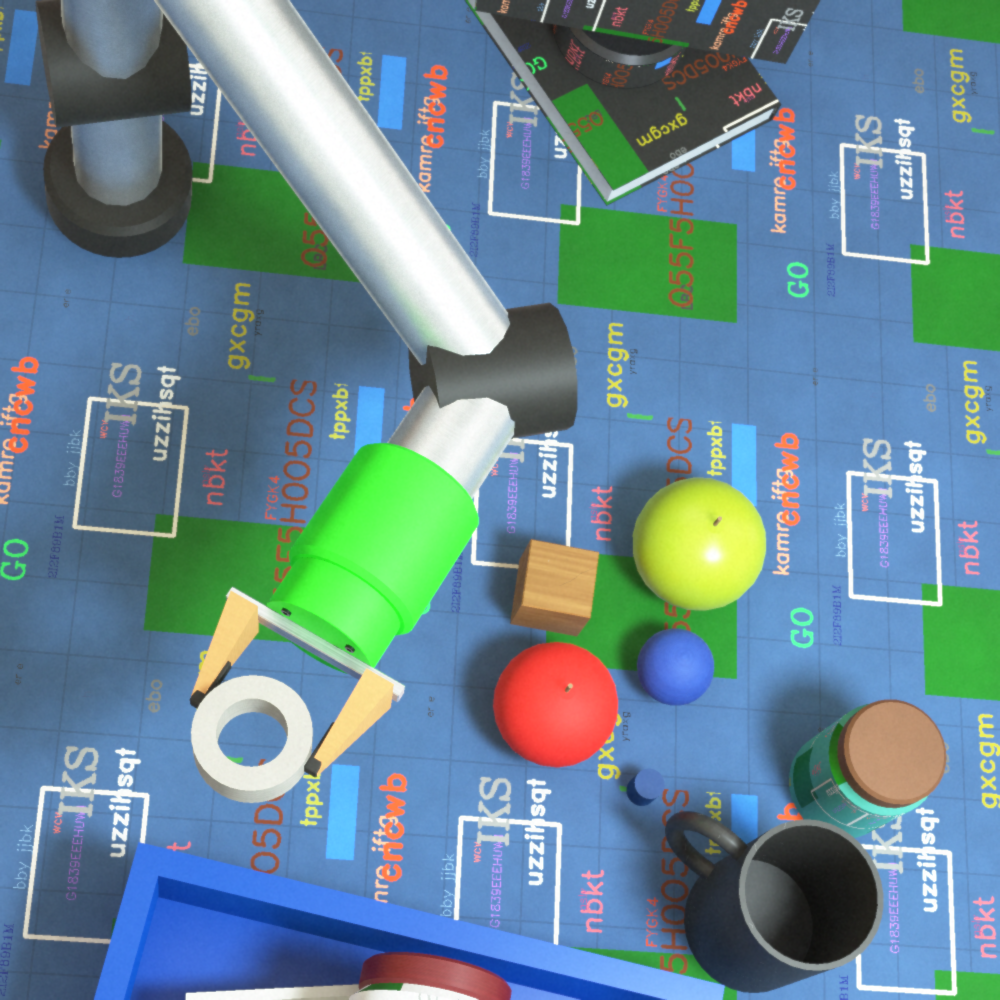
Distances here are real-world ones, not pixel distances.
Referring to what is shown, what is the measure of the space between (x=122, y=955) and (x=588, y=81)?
0.596 meters

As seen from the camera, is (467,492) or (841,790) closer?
(467,492)

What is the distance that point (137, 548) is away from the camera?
109.7cm

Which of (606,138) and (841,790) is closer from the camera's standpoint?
(841,790)

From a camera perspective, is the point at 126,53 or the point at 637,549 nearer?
the point at 126,53

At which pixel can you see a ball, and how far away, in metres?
(675, 667), 1.080 metres

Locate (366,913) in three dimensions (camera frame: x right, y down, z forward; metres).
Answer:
(-0.066, 0.204, 0.976)

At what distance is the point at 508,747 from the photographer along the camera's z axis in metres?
1.093

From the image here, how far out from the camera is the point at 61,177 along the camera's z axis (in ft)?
3.694

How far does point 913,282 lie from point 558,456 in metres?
0.261

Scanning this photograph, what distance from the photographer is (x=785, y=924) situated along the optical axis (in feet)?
3.546

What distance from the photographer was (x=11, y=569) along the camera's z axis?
1082 mm

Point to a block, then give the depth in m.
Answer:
[554, 587], 1.087 m

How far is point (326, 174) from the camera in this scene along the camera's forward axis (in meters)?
0.906

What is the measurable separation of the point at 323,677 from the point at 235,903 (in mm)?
145

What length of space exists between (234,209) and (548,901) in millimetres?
443

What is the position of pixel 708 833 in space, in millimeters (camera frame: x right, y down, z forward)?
(105, 168, 1000)

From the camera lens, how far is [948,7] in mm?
1308

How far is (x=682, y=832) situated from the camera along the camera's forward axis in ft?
3.410
